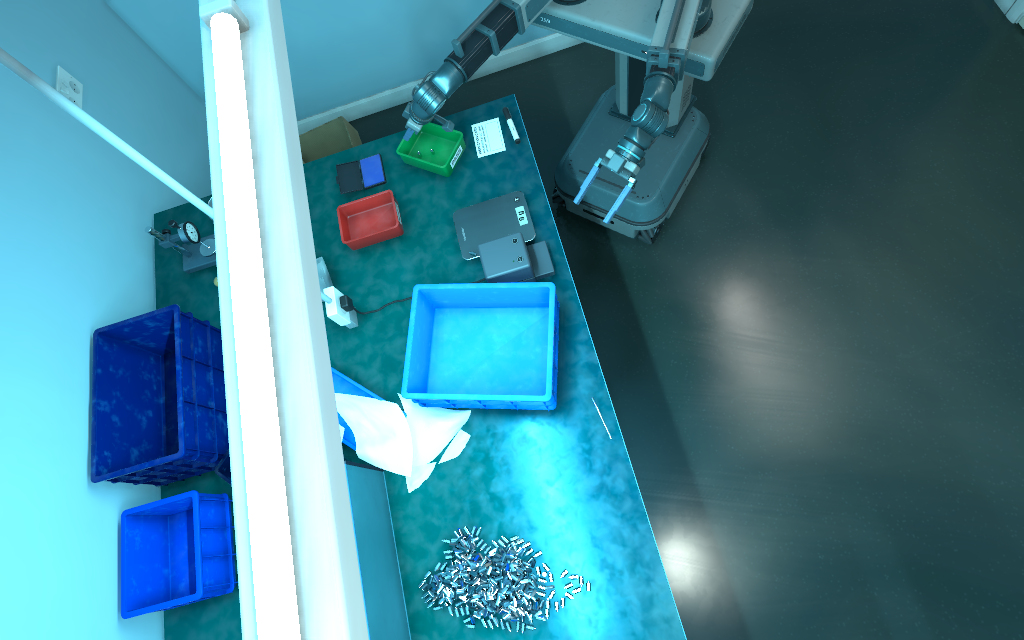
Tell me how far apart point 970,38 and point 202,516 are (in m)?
3.320

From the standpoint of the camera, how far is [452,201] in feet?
5.740

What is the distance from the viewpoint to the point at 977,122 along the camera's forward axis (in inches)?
91.20

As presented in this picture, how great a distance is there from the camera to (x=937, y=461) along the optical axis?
1962 mm

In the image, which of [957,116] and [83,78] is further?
[957,116]

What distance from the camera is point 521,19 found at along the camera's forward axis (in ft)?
4.939

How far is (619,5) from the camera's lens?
1607 mm

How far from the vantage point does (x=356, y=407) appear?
1.560 m

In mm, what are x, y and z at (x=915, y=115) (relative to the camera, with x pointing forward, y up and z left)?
(2372, 834, -1646)

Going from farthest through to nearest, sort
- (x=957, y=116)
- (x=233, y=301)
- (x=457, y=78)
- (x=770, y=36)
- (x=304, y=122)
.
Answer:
1. (x=304, y=122)
2. (x=770, y=36)
3. (x=957, y=116)
4. (x=457, y=78)
5. (x=233, y=301)

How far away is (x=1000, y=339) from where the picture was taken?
204.8 cm

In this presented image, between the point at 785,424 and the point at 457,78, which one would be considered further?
the point at 785,424

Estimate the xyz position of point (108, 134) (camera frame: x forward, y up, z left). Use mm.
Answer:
(875, 279, 607)

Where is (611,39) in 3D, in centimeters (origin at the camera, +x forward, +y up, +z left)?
(162.1, 78.2, -27.7)

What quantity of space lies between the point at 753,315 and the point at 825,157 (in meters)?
0.758

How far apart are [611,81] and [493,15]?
4.420 ft

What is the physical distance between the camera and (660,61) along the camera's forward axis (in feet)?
4.383

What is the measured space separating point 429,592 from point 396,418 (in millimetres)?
428

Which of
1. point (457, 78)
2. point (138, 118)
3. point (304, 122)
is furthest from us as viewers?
point (304, 122)

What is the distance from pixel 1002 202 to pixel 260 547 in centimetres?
277.6

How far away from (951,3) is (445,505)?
295.0 centimetres

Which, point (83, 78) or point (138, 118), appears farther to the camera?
point (138, 118)

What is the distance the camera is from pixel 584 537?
4.536 ft
